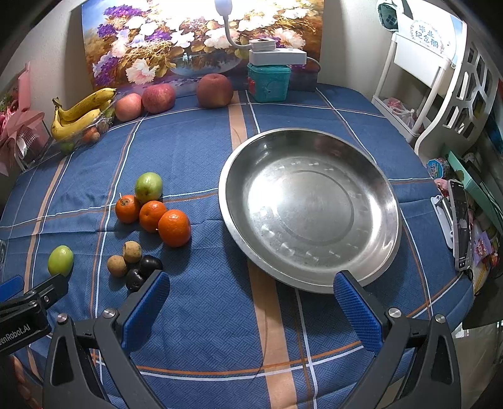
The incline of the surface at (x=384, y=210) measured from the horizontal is 57°.
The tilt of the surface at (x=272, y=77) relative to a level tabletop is 88°.
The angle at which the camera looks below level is 57°.
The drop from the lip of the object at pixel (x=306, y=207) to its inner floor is 30mm.
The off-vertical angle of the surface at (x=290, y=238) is 89°.
